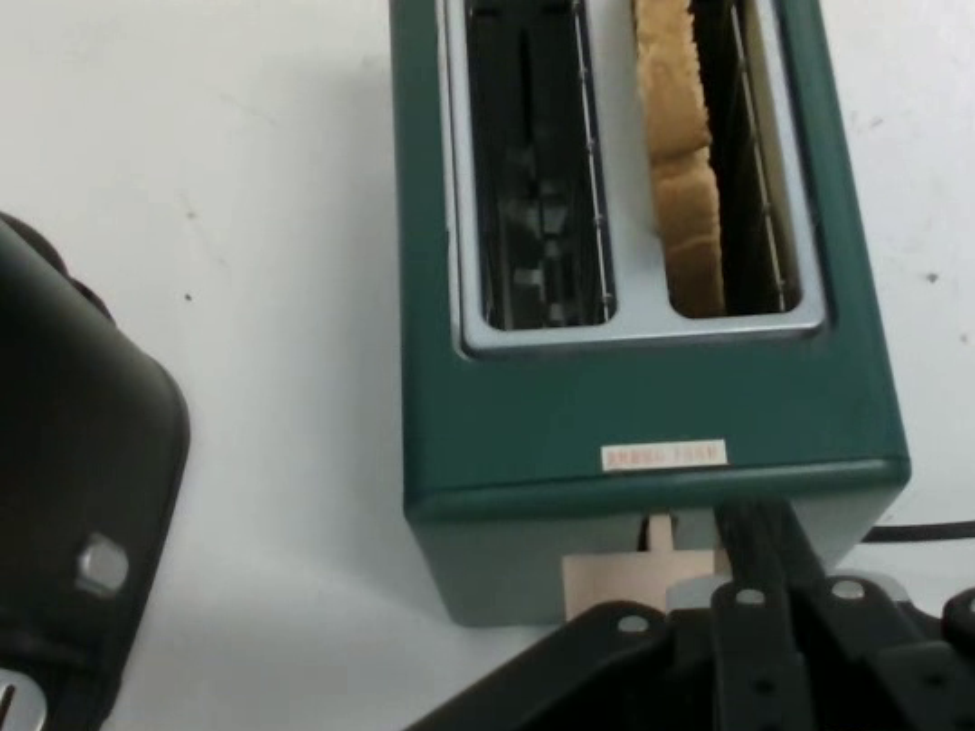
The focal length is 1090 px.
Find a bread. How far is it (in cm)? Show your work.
Position in the image: (684, 190)
Edge pixels: (650, 161), (707, 154)
Size in pixels = sqrt((707 - 650)^2 + (161 - 154)^2) = 57 px
Actual size: about 1.4 cm
Distance from the camera = focal length * actual size / size in pixels = 1090 * 1.4 / 57 = 26.8 cm
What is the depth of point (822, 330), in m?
0.277
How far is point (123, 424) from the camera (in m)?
0.372
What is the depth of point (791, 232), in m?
0.289
